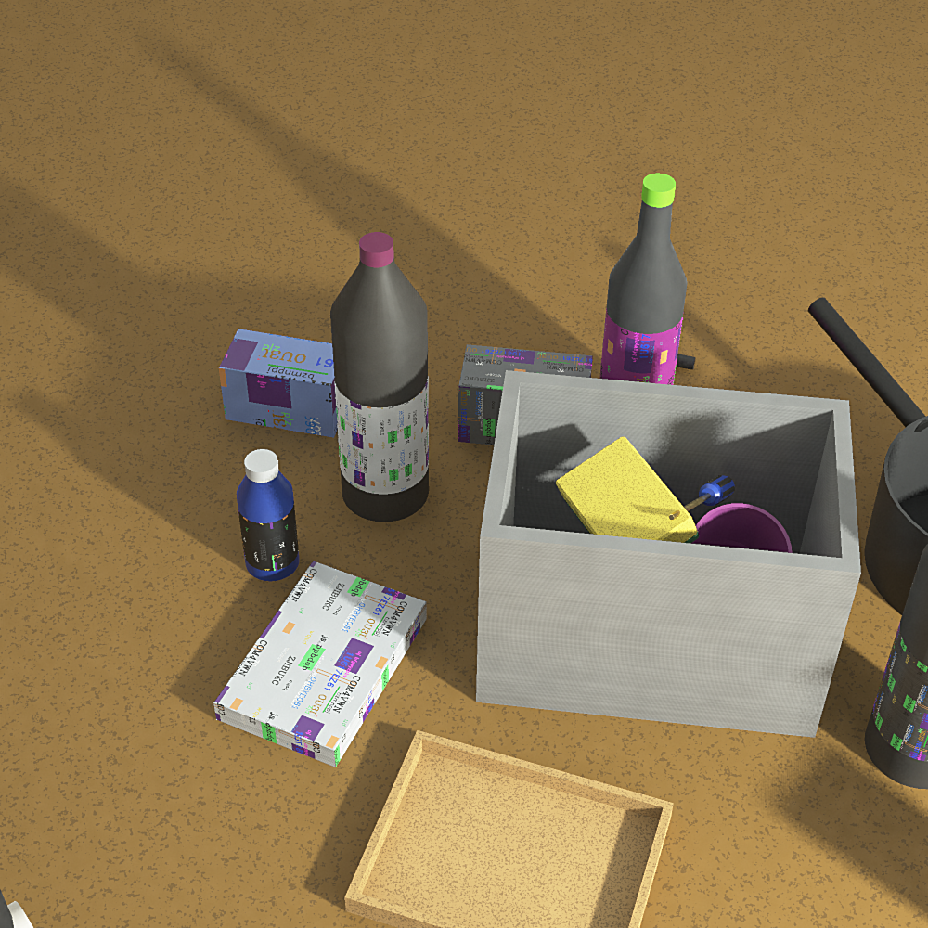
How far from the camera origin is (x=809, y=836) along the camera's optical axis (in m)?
1.342

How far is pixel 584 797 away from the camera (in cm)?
136.3

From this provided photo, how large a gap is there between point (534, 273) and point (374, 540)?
17.87 inches

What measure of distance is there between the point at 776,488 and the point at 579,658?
0.824 feet

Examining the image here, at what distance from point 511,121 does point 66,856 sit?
3.798 ft

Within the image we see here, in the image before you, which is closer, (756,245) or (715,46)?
(756,245)

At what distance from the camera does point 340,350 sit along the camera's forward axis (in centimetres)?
145.3

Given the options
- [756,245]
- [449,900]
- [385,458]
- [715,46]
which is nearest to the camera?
[449,900]

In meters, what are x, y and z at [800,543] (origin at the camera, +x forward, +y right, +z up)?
(1.510, 0.316, -0.075)

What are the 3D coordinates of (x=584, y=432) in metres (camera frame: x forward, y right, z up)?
(1.443, 0.108, 0.028)

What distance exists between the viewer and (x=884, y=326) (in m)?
1.809

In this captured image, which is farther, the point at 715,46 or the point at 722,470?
the point at 715,46

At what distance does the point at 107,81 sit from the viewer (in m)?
2.153

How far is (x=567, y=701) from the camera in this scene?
141.9 centimetres

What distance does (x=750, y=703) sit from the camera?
1.390 meters

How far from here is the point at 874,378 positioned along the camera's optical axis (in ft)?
5.133

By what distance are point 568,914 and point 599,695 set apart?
0.202 m
